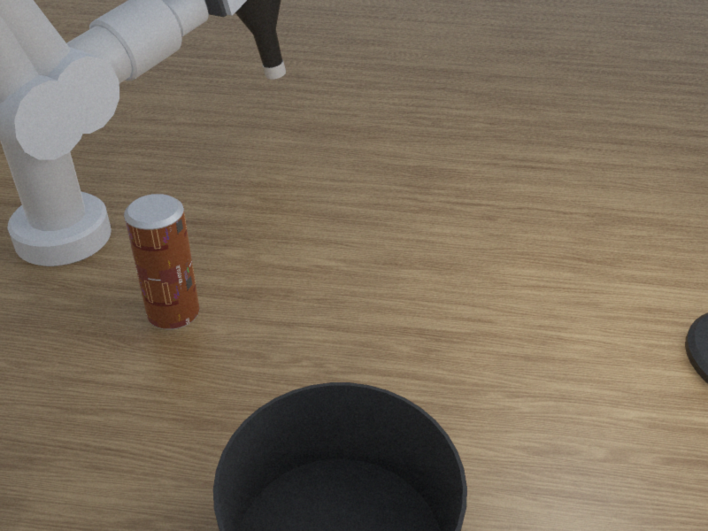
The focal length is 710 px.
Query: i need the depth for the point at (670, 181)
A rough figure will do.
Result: The estimated depth of the point at (670, 181) from the camera is 947 mm.
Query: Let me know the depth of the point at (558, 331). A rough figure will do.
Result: The camera sees the point at (558, 331) at a depth of 724 mm.
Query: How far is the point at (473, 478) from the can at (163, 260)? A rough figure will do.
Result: The can at (163, 260) lies at a distance from the point at (473, 478) of about 336 mm.
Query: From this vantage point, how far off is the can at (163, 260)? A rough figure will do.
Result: Seen from the camera, the can at (163, 260) lies at a depth of 652 mm.
